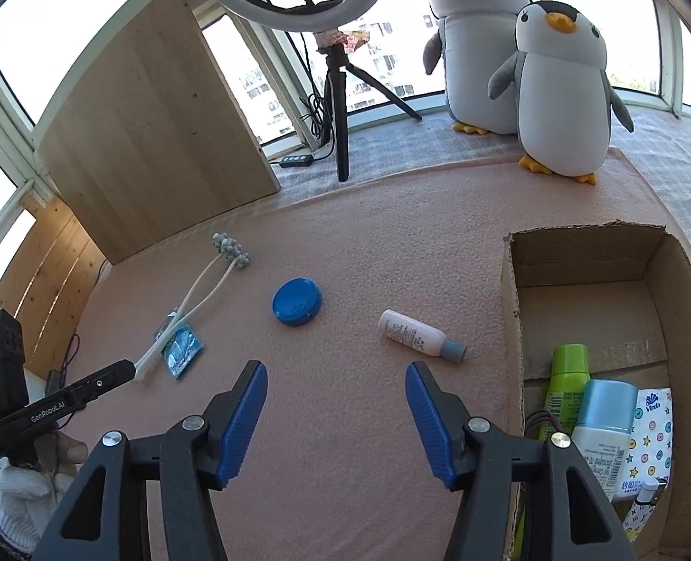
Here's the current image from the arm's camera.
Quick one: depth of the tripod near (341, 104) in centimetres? Roughly 35.1cm
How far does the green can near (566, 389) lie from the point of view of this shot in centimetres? Roughly 13.6cm
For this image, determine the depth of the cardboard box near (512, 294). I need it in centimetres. Roughly 15.3cm
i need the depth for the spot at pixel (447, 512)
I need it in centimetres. Roughly 14.2cm
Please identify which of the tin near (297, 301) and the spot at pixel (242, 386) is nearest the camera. The spot at pixel (242, 386)
